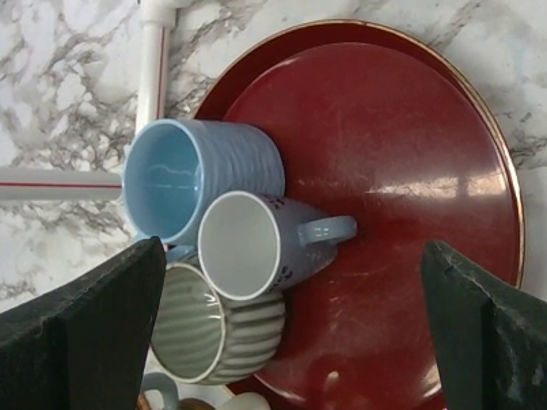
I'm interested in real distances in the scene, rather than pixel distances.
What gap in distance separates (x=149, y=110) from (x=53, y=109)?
0.695ft

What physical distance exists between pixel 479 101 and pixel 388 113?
0.247 ft

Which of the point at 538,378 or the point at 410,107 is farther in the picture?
the point at 410,107

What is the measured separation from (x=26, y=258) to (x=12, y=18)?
31.8cm

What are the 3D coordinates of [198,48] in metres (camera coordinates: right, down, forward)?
(-0.069, -0.146, 0.496)

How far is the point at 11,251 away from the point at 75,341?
0.677m

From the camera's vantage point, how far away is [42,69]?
666 mm

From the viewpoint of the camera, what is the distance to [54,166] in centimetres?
64.5

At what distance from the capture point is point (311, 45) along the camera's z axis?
40.9 centimetres

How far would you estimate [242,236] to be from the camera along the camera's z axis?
1.182 feet

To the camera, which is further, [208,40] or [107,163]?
[107,163]

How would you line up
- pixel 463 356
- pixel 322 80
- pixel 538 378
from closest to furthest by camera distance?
pixel 538 378 → pixel 463 356 → pixel 322 80

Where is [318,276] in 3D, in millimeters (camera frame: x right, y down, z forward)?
(35, 54, 409)

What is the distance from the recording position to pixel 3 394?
0.250 feet

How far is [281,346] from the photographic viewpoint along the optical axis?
1.412 feet

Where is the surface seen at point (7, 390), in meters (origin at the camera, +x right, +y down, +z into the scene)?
(-0.037, 0.026, 0.077)

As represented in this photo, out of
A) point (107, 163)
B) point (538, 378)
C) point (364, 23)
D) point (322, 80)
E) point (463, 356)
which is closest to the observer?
point (538, 378)

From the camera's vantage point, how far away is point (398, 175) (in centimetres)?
36.8

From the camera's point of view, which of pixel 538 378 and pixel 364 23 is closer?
pixel 538 378

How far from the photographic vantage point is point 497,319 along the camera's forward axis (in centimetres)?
8.7

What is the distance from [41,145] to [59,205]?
8.5 centimetres

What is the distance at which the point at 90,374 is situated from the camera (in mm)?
104

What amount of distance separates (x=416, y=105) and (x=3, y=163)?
1.906 ft
